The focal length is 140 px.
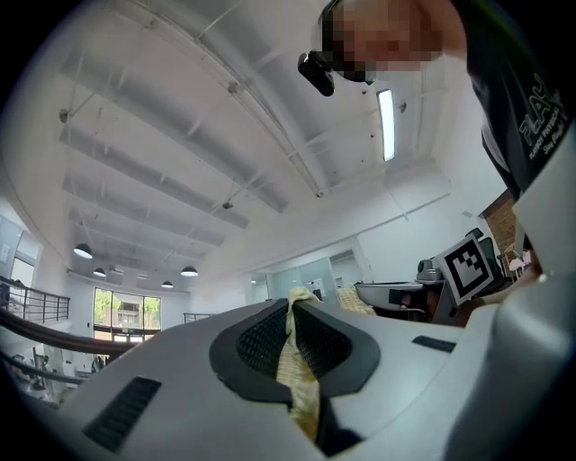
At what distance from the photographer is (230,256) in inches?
186.93

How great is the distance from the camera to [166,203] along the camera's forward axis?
2.865 metres

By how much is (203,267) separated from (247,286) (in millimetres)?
2704

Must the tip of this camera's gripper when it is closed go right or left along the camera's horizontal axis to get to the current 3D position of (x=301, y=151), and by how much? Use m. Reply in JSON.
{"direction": "right", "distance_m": 0.224}

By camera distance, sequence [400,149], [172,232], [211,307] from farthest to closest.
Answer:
[211,307], [172,232], [400,149]

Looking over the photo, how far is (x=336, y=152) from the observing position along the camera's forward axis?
95.08 inches

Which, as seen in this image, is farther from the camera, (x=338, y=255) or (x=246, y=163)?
(x=338, y=255)

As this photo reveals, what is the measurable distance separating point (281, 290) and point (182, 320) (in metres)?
5.422

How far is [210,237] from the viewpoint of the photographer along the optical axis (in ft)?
15.374

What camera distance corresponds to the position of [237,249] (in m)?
4.665

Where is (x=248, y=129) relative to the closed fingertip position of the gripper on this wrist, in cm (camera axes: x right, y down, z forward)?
(-66.0, -177.0, 179.9)

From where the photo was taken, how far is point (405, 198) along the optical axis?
94.14 inches

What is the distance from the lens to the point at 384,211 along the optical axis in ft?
8.496

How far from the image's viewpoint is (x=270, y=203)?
11.642ft

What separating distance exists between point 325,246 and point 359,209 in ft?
3.869

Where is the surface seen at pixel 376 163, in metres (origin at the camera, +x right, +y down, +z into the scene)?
(2.110, -1.632, 2.702)

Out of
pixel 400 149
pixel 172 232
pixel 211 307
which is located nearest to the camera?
pixel 400 149

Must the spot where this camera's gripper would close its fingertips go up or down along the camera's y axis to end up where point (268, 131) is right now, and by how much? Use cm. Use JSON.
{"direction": "up", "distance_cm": 163.5}

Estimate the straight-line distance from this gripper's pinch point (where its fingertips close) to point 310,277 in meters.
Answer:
5.289

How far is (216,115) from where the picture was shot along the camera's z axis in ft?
5.196

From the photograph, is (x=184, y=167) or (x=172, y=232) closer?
(x=184, y=167)

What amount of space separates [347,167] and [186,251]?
6.329 metres

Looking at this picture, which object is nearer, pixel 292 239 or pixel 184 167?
pixel 184 167

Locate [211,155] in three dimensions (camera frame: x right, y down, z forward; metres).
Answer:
(-1.434, -1.449, 2.176)

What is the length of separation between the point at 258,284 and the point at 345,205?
4.773 m

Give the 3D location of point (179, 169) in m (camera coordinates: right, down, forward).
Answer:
(-2.287, -1.315, 2.277)

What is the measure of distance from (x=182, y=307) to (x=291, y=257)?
6.569 m
